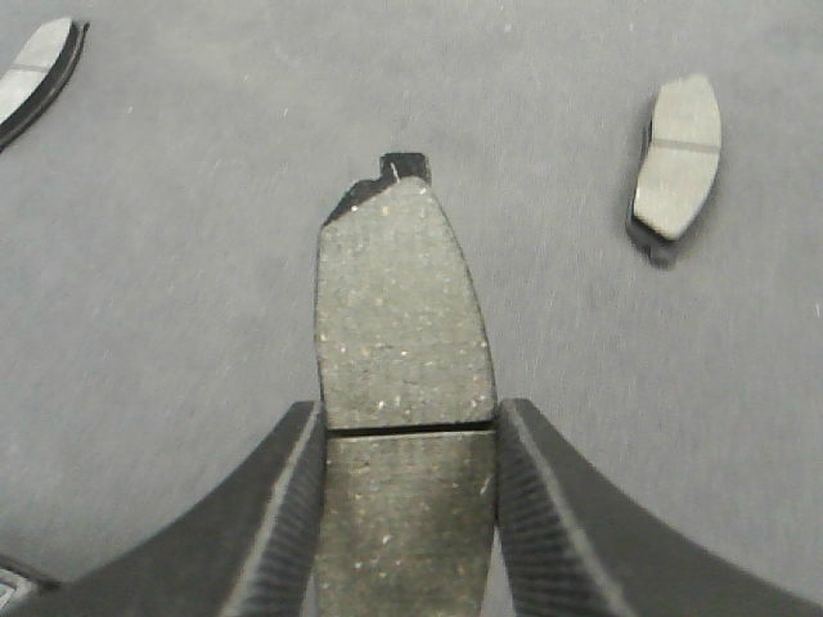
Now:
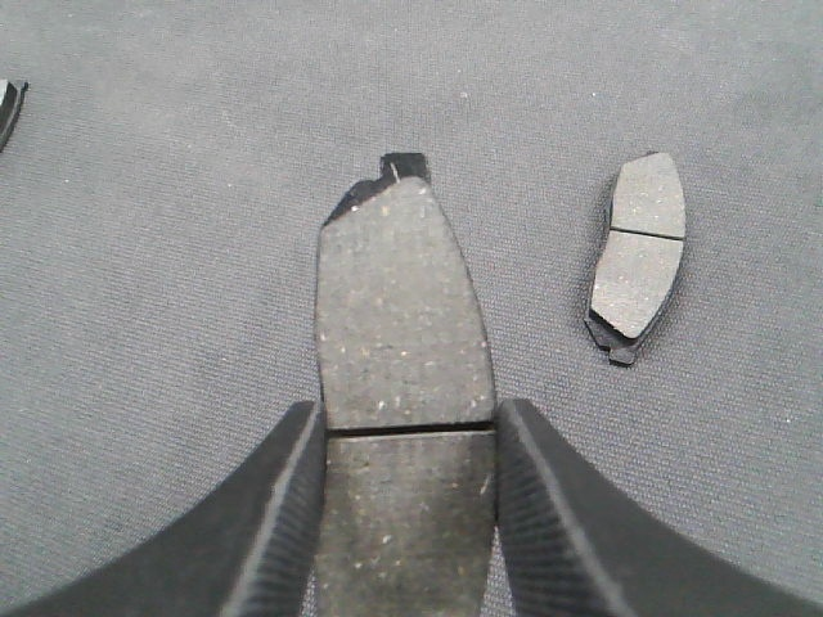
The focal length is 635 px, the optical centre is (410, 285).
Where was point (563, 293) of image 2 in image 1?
[605, 203]
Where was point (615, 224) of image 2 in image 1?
[655, 138]
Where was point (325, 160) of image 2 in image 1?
[376, 88]
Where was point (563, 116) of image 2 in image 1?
[603, 46]
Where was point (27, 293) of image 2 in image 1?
[98, 209]
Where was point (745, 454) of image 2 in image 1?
[778, 339]
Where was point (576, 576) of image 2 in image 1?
on the gripper
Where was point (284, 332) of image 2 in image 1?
hidden
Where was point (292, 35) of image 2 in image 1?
out of view
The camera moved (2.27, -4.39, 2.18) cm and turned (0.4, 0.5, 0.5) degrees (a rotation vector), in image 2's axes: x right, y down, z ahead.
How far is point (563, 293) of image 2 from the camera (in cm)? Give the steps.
Match in image 1: (605, 203)
Lens distortion: small
Corrected for the turn = (605, 203) rotated by (-0.4, -0.5, -0.5) degrees = (598, 206)
Parallax in y = 206 − 293 = -87 px
Pixels from centre = 206 − 285 = -79 px
Depth = (focal length × move down − pixels from centre × move ahead) ÷ parallax = (635 × (-4.39) − (-79) × 2.18) ÷ (-87) = (-2787.65 − (-172.22)) ÷ (-87) = -2615.43 ÷ (-87) = 30.1 cm
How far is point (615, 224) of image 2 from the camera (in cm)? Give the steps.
Match in image 1: (655, 138)
Lens distortion: small
Corrected for the turn = (655, 138) rotated by (-0.4, -0.5, -0.5) degrees = (647, 141)
Parallax in y = 141 − 224 = -83 px
Pixels from centre = 141 − 285 = -144 px
Depth = (focal length × move down − pixels from centre × move ahead) ÷ parallax = (635 × (-4.39) − (-144) × 2.18) ÷ (-83) = (-2787.65 − (-313.92)) ÷ (-83) = -2473.73 ÷ (-83) = 29.8 cm
